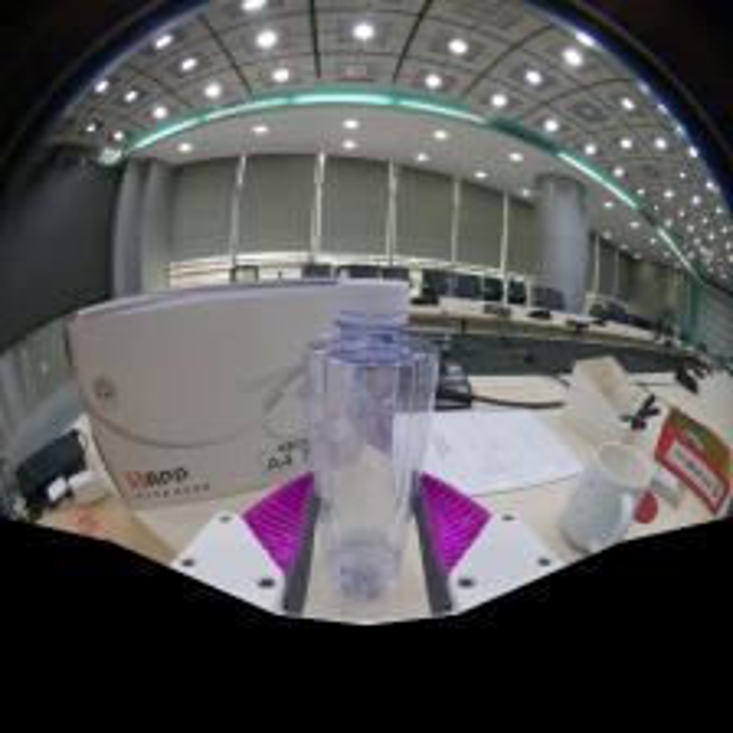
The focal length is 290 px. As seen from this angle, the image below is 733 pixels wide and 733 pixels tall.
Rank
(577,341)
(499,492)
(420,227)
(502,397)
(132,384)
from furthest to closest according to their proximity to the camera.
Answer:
(420,227) → (577,341) → (502,397) → (499,492) → (132,384)

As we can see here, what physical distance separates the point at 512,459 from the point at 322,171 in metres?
5.18

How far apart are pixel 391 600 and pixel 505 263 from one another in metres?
6.61

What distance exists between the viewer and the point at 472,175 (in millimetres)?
4258

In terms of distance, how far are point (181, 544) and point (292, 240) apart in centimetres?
489.6

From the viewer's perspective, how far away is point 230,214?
388.2cm

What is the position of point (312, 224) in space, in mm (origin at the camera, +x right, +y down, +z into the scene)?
(-945, -2385, 4370)

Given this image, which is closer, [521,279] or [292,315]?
[292,315]

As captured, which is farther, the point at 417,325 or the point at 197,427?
the point at 417,325

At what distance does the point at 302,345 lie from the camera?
0.26m

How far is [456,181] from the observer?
15.201 feet

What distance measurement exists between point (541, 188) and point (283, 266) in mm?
4639

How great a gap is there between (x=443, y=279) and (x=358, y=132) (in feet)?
9.80

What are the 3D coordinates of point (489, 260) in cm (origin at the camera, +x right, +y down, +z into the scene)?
(257.8, -223.5, 542.7)

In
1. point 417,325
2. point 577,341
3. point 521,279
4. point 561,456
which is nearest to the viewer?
point 561,456

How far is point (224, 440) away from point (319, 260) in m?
4.85

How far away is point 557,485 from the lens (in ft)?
0.96

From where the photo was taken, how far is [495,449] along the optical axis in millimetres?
381

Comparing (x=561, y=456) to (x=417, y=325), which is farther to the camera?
(x=417, y=325)

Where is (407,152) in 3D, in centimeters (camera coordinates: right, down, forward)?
(63.9, -347.6, 367.1)

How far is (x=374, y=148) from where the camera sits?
3.65m

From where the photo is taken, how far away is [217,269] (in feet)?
13.65

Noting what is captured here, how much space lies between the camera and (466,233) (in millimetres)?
5110
